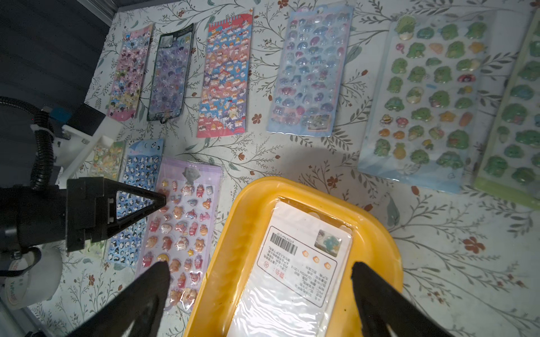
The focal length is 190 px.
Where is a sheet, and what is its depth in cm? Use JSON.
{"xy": [304, 263], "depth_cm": 22.4}
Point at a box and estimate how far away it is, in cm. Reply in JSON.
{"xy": [251, 198], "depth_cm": 22.2}
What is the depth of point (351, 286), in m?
0.209
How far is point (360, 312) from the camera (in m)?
0.091
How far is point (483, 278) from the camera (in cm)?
17.7
